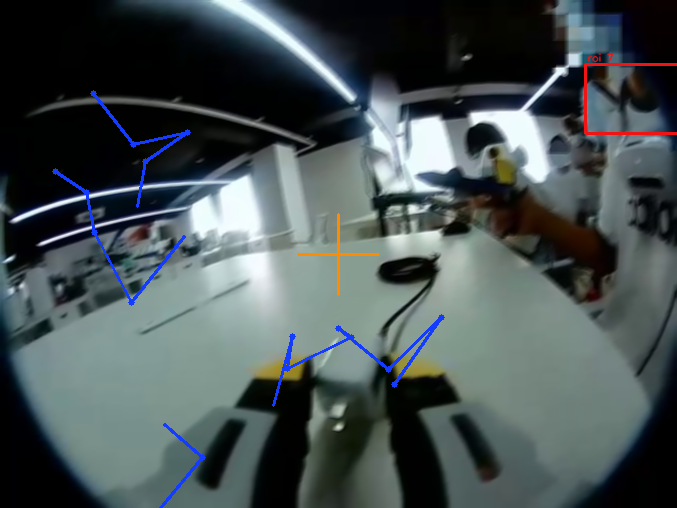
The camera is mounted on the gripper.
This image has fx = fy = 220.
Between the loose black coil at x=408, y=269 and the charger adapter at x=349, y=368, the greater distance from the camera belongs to the loose black coil.
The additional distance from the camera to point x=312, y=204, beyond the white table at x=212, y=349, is 212 inches.
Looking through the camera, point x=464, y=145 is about 156 inches away.
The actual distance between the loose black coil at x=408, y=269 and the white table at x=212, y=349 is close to 12 inches.
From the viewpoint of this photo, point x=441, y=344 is 6 inches away.
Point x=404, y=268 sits 14 inches from the camera.
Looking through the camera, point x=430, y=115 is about 157 inches away.
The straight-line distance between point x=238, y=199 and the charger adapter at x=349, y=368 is 252 inches.
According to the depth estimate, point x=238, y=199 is 220 inches from the camera.
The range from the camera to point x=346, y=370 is 4 inches.
